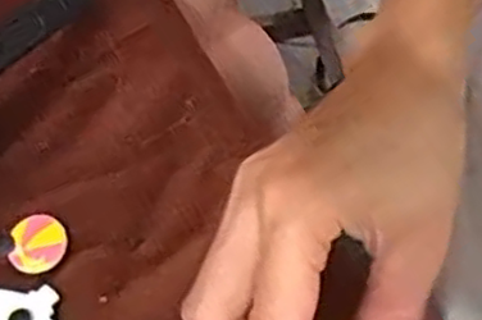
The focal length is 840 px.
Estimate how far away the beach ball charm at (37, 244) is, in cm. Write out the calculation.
Opposite edges: (38, 213), (38, 276)
Actual span ≈ 3.0 cm
Apparent span = 276 - 213 = 63 px
Depth = focal length * actual span / apparent span = 840 * 3.0 / 63 = 40.0 cm
